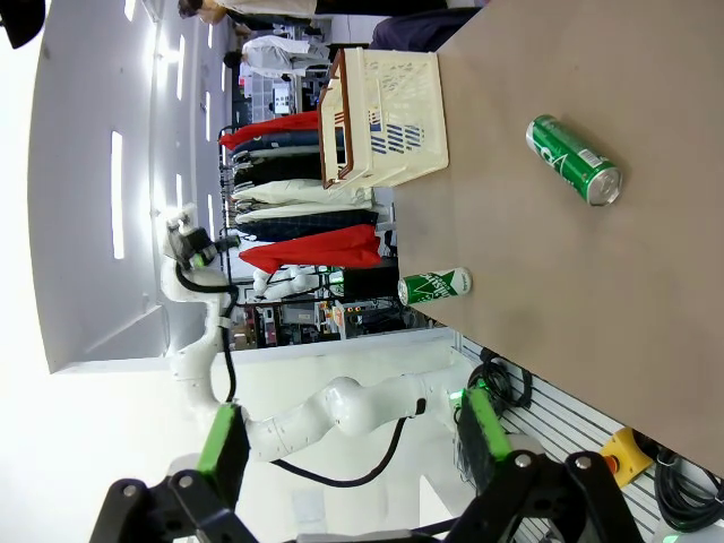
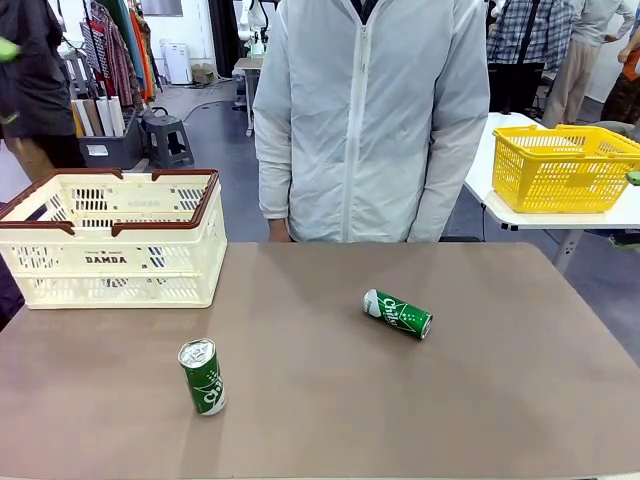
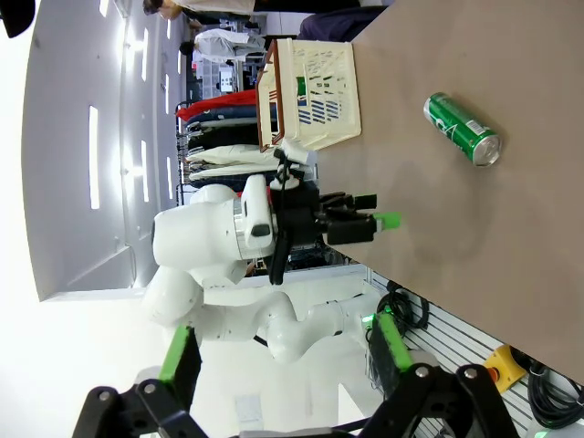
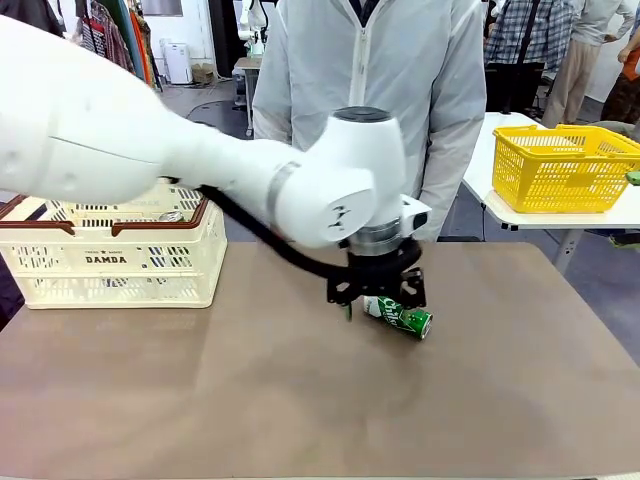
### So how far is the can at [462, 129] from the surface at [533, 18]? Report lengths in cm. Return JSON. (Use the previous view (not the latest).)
{"value_cm": 18}

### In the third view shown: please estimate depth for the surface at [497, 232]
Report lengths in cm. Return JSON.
{"value_cm": 39}

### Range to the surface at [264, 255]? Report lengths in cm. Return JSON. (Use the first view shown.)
{"value_cm": 205}

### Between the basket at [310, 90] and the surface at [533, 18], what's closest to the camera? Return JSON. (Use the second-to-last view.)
{"value": "surface at [533, 18]"}

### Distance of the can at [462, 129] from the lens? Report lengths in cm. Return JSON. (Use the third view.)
{"value_cm": 38}

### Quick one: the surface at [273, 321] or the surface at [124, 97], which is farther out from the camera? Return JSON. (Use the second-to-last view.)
{"value": "surface at [124, 97]"}

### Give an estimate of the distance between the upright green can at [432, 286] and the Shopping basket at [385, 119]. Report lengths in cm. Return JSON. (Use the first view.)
{"value_cm": 33}

